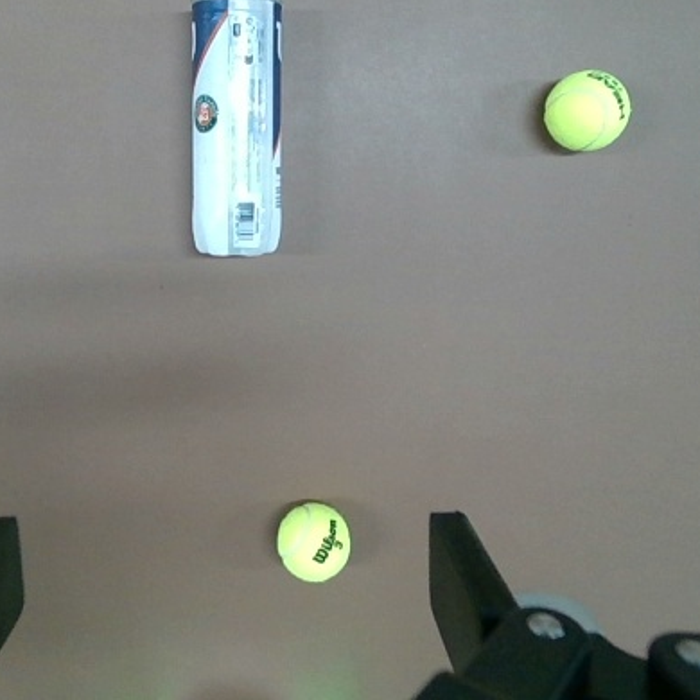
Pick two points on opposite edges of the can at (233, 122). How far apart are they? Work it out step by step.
Physical size ≈ 7.1 cm
Opposite edges: (192, 122), (279, 122)
Size in pixels = 279 - 192 = 87 px
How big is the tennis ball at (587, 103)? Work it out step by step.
Physical size ≈ 6.4 cm
Opposite edges: (587, 70), (587, 149)
Size in pixels = 149 - 70 = 79 px
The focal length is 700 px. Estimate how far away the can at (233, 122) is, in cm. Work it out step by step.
Depth = focal length * physical size / size in pixels = 700 * 7.1 / 87 = 57.1 cm
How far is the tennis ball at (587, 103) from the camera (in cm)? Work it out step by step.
Depth = focal length * physical size / size in pixels = 700 * 6.4 / 79 = 56.7 cm
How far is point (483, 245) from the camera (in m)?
0.63
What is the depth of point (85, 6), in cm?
60.2
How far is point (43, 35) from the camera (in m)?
0.61
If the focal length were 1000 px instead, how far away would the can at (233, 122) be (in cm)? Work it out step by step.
Depth = focal length * physical size / size in pixels = 1000 * 7.1 / 87 = 81.6 cm
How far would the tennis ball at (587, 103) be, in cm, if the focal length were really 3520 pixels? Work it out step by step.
Depth = focal length * physical size / size in pixels = 3520 * 6.4 / 79 = 285.2 cm
